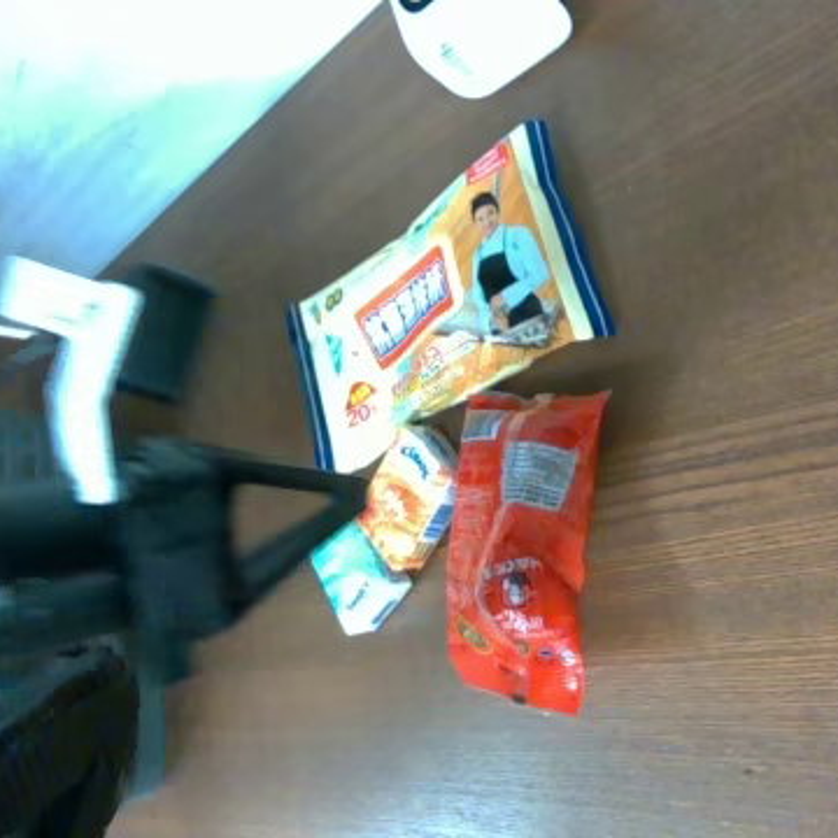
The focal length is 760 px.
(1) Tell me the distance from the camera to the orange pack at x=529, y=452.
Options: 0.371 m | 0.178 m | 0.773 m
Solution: 0.371 m
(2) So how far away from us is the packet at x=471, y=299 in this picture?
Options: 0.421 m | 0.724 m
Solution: 0.421 m
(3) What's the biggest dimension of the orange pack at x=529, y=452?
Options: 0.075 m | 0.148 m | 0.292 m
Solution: 0.148 m
